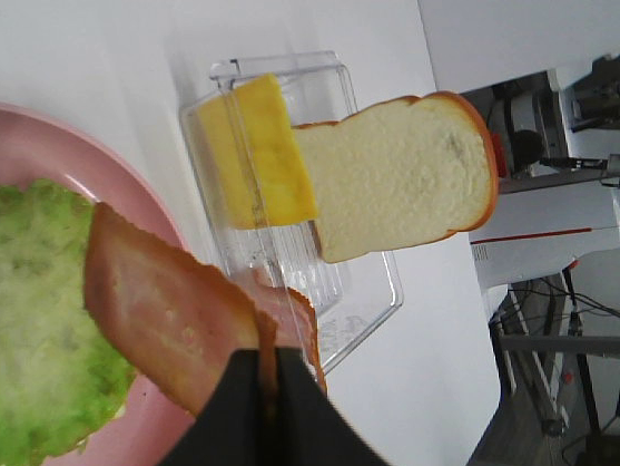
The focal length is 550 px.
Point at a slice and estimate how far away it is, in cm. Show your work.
Pixel: (403, 172)
Opposite edges: (385, 103), (416, 244)
Apparent span = √((416 − 385)² + (244 − 103)²) = 144 px
Actual span ≈ 10.0 cm
Distance from the camera = focal length × actual span ÷ apparent span = 550 × 10.0 ÷ 144 = 38.2 cm
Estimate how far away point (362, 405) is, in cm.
46.4
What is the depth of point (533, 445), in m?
3.35
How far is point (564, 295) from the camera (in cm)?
359.0
